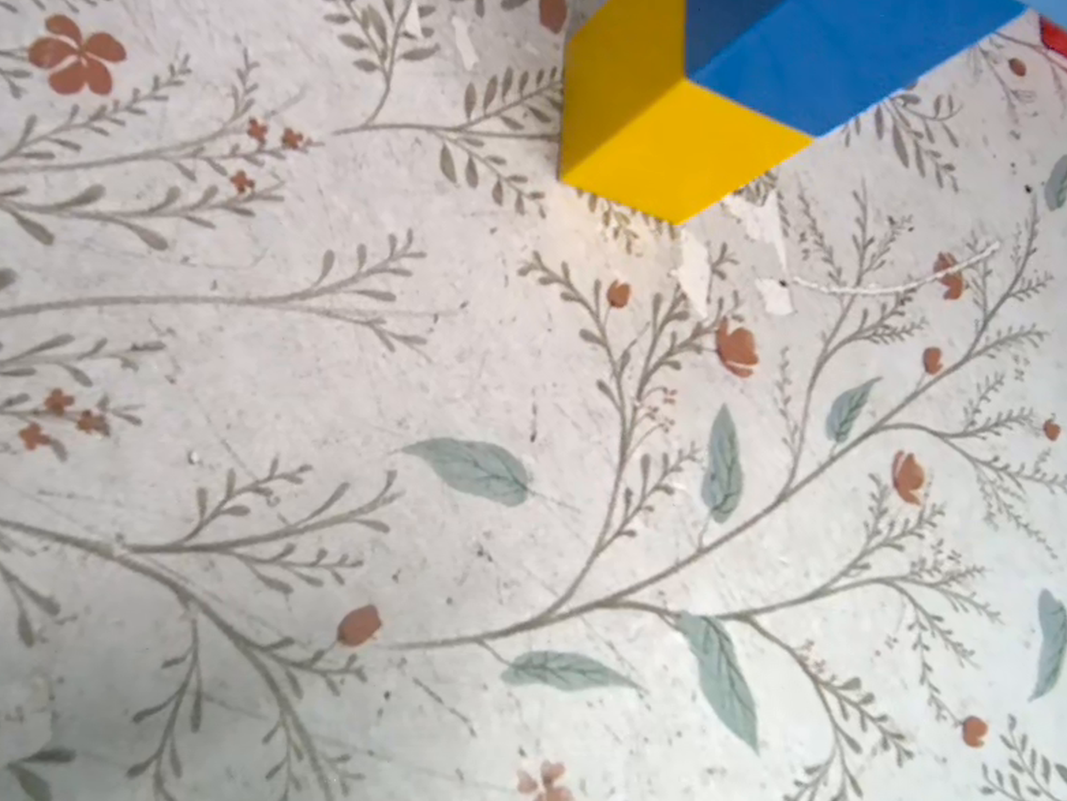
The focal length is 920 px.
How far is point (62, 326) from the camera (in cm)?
14.4
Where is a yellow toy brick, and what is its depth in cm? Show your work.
Position in the image: (667, 145)
Edge pixels: (598, 12), (714, 202)
Apparent size = sqrt((714 - 598)**2 + (202 - 12)**2) = 223 px
True size ~ 4.3 cm
Depth = focal length * true size / apparent size = 920 * 4.3 / 223 = 17.7 cm
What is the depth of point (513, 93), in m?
0.191
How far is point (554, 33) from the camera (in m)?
0.198
